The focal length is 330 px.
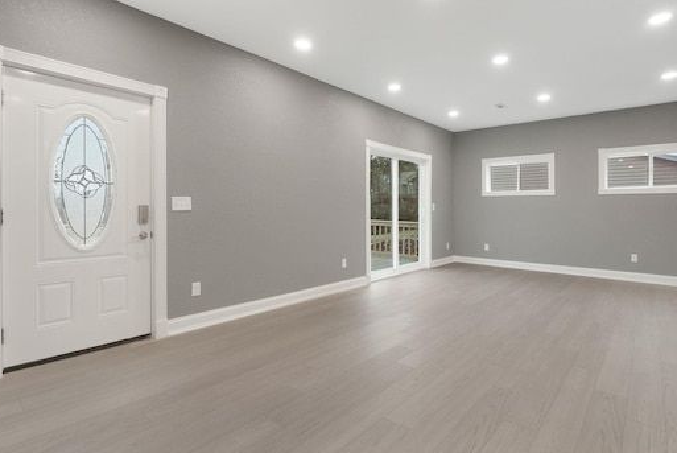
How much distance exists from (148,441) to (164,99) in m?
2.62

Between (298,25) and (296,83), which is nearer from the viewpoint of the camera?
(298,25)

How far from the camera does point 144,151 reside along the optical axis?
9.93 ft

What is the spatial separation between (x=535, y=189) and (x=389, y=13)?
483 cm

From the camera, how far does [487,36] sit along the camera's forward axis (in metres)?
3.11

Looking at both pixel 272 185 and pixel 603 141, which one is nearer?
pixel 272 185

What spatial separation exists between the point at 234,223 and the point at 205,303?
2.70 ft

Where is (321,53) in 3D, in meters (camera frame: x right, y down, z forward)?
(-0.17, -1.89, 3.61)

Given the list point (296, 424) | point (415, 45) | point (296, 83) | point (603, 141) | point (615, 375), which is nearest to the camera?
point (296, 424)

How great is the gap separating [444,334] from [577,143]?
4833mm

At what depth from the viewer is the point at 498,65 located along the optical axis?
374 centimetres

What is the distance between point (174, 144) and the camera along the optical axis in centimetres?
314

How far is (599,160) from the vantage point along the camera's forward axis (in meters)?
5.40

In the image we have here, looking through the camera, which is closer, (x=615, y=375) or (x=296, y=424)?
(x=296, y=424)

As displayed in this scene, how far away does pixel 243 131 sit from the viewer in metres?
3.61

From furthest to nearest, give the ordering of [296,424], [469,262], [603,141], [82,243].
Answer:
[469,262], [603,141], [82,243], [296,424]

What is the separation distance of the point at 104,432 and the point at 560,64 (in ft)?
16.7

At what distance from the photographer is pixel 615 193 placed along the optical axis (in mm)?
5263

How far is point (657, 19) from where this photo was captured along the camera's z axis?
269 cm

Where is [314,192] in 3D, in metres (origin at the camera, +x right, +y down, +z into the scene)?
(-0.29, -0.45, 4.37)

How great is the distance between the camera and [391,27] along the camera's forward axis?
3016mm

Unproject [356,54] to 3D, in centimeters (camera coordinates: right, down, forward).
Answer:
(22, -189, 362)

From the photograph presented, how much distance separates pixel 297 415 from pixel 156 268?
1.92 m
